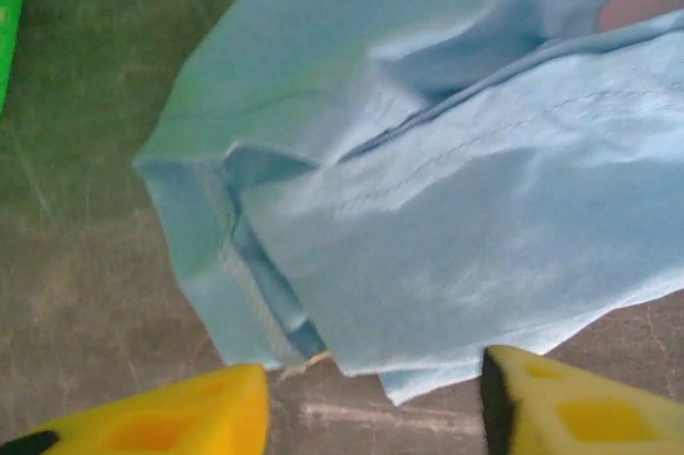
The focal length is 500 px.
To center on the blue cloth at (x=460, y=132), the arm must translate right.
Moving straight along its axis, the tool tip reaches the level of the blue cloth at (x=460, y=132) after 5 cm.
To bring the jaws onto the blue cloth at (x=460, y=132) vertically in the wrist view, the gripper should travel 3 cm up.
